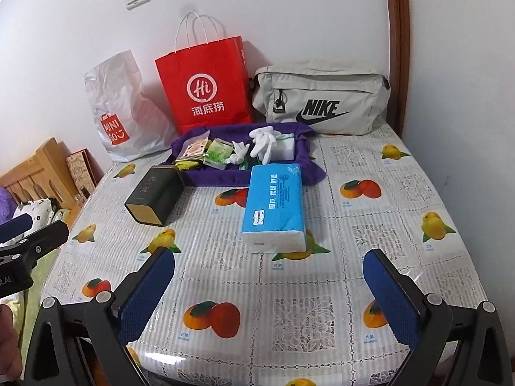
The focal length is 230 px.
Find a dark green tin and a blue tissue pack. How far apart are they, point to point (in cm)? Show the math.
Dark green tin: pixel (154, 199), depth: about 38.7 cm
Blue tissue pack: pixel (276, 207), depth: about 33.4 cm
Gap in the image plane: about 22.5 cm
Depth gap = 38.7 - 33.4 = 5.3 cm
Total distance = sqrt(gap in the image plane^2 + depth gap^2) = sqrt(22.5^2 + 5.3^2) = 23.1 cm
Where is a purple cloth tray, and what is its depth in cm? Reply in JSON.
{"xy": [213, 176], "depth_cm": 46.6}
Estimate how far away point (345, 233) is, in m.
0.349
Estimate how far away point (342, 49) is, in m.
0.599
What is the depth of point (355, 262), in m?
0.305
